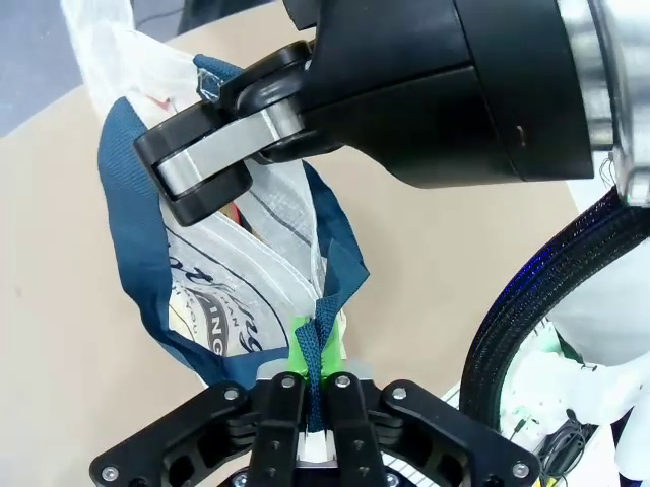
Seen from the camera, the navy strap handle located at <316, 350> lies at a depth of 12.4 centimetres.
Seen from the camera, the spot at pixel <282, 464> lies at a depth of 7.5 centimetres.
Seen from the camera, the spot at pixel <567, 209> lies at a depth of 58.2 centimetres.
